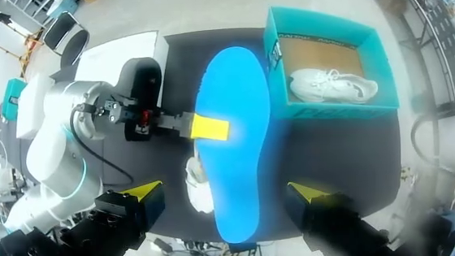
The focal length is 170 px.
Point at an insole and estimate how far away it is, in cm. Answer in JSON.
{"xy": [233, 94], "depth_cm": 19.6}
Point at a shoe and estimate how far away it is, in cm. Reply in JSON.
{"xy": [312, 84], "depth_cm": 41.5}
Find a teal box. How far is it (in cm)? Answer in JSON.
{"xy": [285, 21], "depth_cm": 43.3}
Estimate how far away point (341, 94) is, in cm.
39.5
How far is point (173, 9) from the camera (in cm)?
146.7
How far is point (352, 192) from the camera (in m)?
0.440
